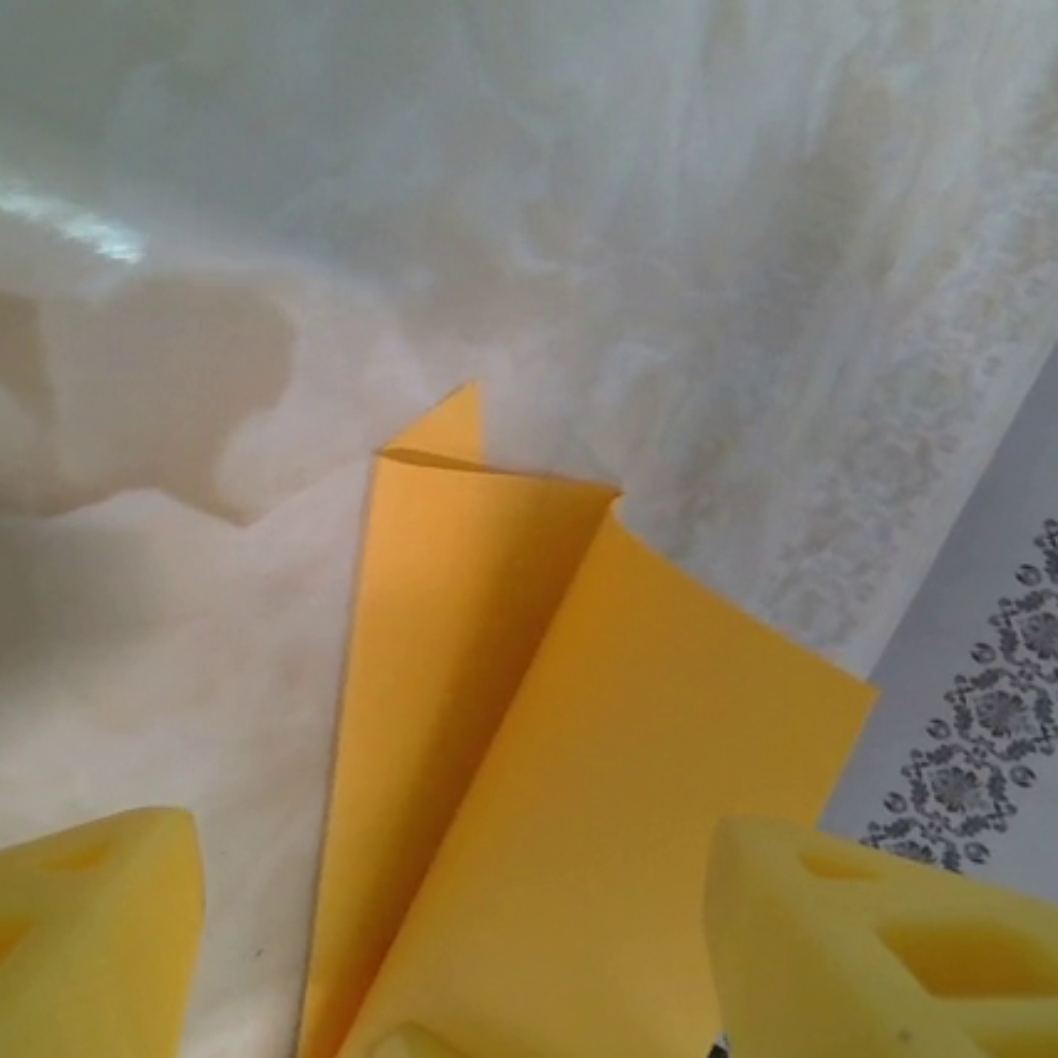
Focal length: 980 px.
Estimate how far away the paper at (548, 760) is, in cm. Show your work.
Actual span ≈ 7.2 cm
Edges: (341, 734), (826, 795)
Apparent span = √((826 - 341)² + (795 - 734)²) = 489 px
Distance = focal length × actual span / apparent span = 980 × 7.2 / 489 = 14.4 cm
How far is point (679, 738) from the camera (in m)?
0.14
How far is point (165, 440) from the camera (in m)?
0.10
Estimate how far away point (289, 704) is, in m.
0.14
